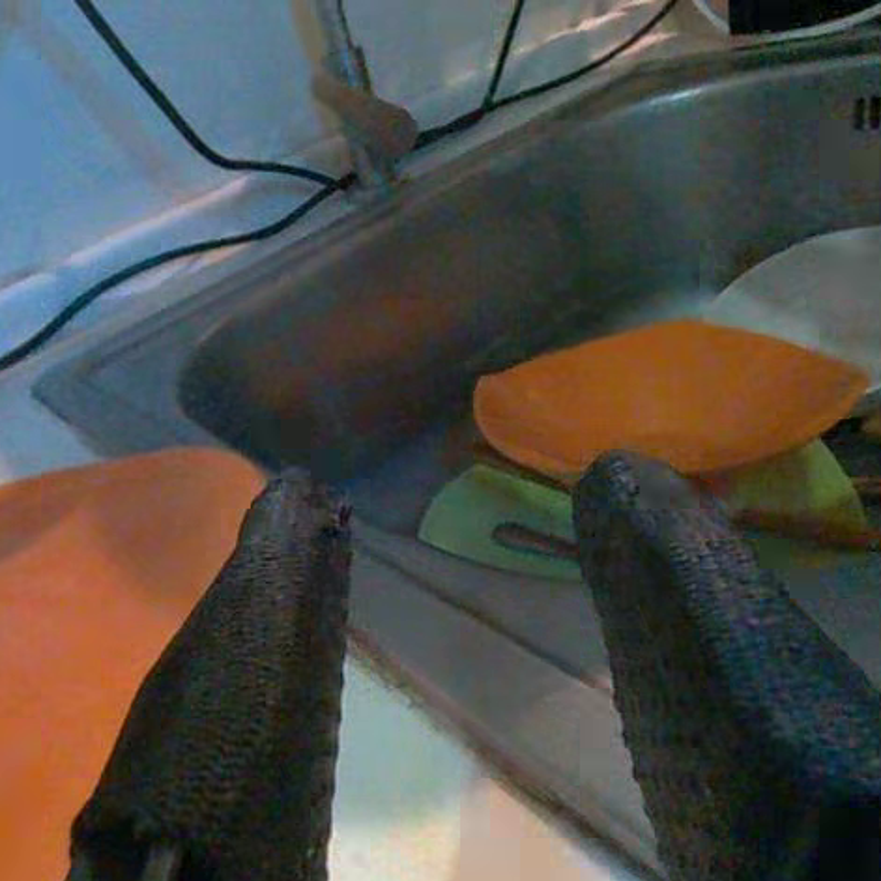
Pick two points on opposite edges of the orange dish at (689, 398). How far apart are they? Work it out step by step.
Real size ≈ 20.5 cm
Endpoints: (474, 402), (859, 396)
Size in the image = √((859 - 474)² + (402 - 396)²) = 385 px
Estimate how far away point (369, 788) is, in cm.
14.3
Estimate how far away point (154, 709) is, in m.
0.061
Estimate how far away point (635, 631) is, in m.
0.078
